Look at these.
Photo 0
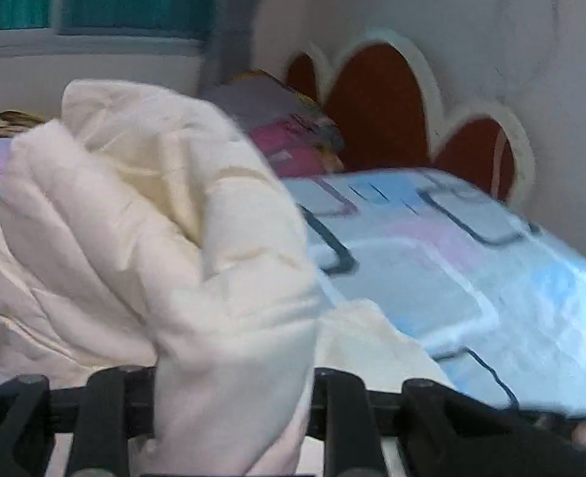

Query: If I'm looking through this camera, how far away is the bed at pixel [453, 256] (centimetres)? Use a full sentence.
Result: The z-distance from the camera to the bed at pixel [453, 256] is 75.3 centimetres.
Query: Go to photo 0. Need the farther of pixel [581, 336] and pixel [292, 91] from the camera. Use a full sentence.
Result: Checking pixel [581, 336] against pixel [292, 91], the farther from the camera turns out to be pixel [292, 91].
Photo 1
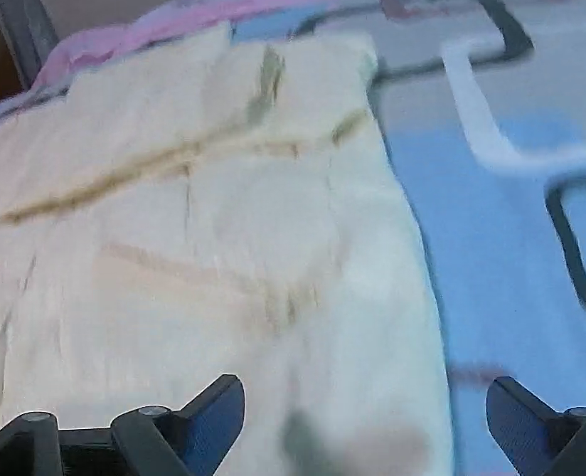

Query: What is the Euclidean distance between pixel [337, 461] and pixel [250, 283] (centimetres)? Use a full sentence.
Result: A string stretched from pixel [337, 461] to pixel [250, 283] would measure 11.8 centimetres.
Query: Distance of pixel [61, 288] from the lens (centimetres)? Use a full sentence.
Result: The range from the camera to pixel [61, 288] is 33.4 centimetres.
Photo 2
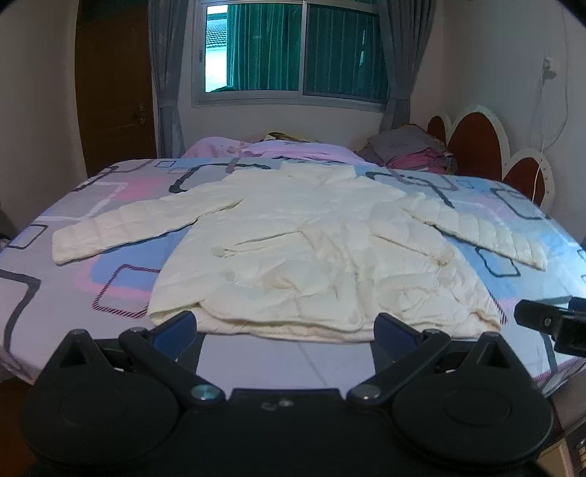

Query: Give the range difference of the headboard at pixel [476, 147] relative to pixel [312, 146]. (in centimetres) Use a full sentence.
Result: In this image, the headboard at pixel [476, 147] is behind pixel [312, 146] by roughly 24.4 centimetres.
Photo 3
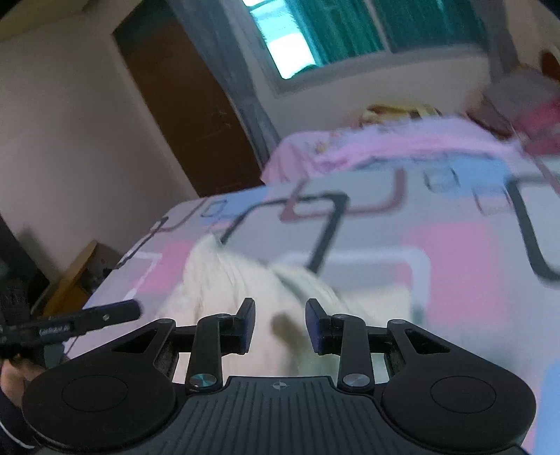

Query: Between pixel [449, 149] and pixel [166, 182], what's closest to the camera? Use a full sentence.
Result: Looking at pixel [449, 149] and pixel [166, 182], the camera sits closer to pixel [449, 149].
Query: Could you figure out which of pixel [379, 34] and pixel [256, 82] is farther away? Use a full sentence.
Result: When pixel [379, 34] and pixel [256, 82] are compared by camera distance, the farther is pixel [256, 82].
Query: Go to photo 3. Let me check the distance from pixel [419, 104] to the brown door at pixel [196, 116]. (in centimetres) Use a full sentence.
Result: Pixel [419, 104] and the brown door at pixel [196, 116] sit about 172.1 centimetres from each other.
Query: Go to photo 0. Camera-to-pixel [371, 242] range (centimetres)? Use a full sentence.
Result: The estimated depth of pixel [371, 242] from the camera is 74.4 centimetres.
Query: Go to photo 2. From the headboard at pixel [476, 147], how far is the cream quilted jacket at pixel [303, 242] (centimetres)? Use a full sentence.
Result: Going straight from the headboard at pixel [476, 147] to the cream quilted jacket at pixel [303, 242] covers 167.5 centimetres.
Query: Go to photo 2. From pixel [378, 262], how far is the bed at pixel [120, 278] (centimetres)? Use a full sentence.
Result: Taking depth into account, pixel [378, 262] and the bed at pixel [120, 278] are 41.7 centimetres apart.
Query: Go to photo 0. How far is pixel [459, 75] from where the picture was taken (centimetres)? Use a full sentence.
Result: Relative to the camera, pixel [459, 75] sits at a depth of 141.5 centimetres.
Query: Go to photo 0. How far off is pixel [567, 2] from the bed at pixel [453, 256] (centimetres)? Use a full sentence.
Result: The direct distance between the bed at pixel [453, 256] and pixel [567, 2] works out to 94.1 centimetres.
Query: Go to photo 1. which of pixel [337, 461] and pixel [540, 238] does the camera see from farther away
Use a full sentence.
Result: Of pixel [337, 461] and pixel [540, 238], the one farther from the camera is pixel [540, 238].
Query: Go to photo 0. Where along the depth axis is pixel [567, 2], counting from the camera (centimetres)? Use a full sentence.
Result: Pixel [567, 2] is at a depth of 103.0 centimetres.
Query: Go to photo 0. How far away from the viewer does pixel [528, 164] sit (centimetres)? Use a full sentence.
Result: The depth of pixel [528, 164] is 121.6 centimetres.
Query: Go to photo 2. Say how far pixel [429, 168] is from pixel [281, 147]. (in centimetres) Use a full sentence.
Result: The vector from pixel [429, 168] to pixel [281, 147] has a length of 104.5 centimetres.
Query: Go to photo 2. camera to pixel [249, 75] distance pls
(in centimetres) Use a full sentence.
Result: Pixel [249, 75] appears at a camera distance of 188.9 centimetres.
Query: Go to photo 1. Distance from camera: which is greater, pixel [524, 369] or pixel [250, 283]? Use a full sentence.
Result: Between pixel [524, 369] and pixel [250, 283], the object deeper in the scene is pixel [250, 283].
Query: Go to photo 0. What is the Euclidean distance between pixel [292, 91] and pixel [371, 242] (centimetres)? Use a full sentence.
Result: Pixel [292, 91] and pixel [371, 242] sit about 126.5 centimetres from each other.
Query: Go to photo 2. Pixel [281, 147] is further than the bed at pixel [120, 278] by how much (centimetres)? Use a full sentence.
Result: The depth of pixel [281, 147] exceeds that of the bed at pixel [120, 278] by 73.4 centimetres.
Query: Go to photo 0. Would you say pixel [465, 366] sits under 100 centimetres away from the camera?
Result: yep
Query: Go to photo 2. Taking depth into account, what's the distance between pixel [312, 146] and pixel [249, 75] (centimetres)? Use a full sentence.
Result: The distance of pixel [312, 146] from pixel [249, 75] is about 127.0 centimetres.
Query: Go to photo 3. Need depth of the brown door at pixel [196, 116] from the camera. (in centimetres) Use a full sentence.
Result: The camera sees the brown door at pixel [196, 116] at a depth of 195.6 centimetres.
